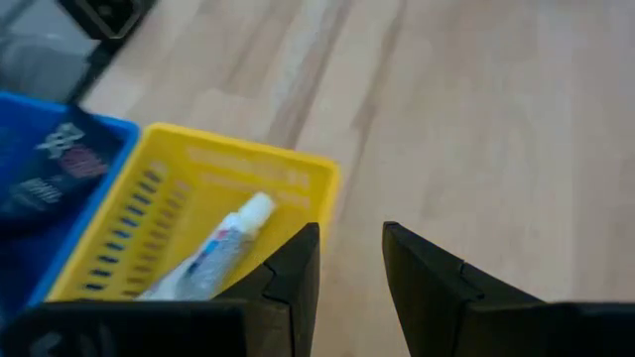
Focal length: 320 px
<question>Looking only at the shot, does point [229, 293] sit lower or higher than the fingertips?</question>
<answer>Point [229, 293] is lower in the shot.</answer>
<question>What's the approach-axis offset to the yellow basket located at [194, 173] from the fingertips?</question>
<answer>The forward offset of the yellow basket located at [194, 173] from the gripper's fingertips along the tool axis is 9.9 cm.</answer>
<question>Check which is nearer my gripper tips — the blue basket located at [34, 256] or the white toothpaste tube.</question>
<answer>Of the blue basket located at [34, 256] and the white toothpaste tube, the fingers are closer to the white toothpaste tube.</answer>
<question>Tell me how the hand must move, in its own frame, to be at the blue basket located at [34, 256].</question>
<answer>Measured from the fingertips in gripper coordinates, the blue basket located at [34, 256] lies 19.6 cm left, 6.3 cm down and 8.0 cm forward.</answer>
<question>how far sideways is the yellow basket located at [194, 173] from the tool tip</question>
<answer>The left/right gap between the gripper fingers and the yellow basket located at [194, 173] measures 9.0 cm left.</answer>
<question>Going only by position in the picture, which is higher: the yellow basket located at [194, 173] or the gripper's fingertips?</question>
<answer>The yellow basket located at [194, 173] is higher in the picture.</answer>
